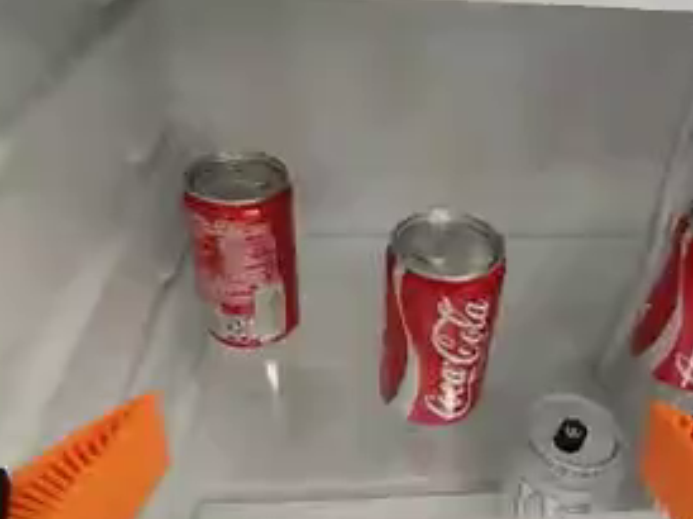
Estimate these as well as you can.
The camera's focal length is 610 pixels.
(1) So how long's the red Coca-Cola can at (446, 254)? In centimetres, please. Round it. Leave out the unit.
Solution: 11
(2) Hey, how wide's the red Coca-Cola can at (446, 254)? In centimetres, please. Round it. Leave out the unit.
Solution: 5
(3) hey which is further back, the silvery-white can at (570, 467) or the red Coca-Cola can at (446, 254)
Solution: silvery-white can
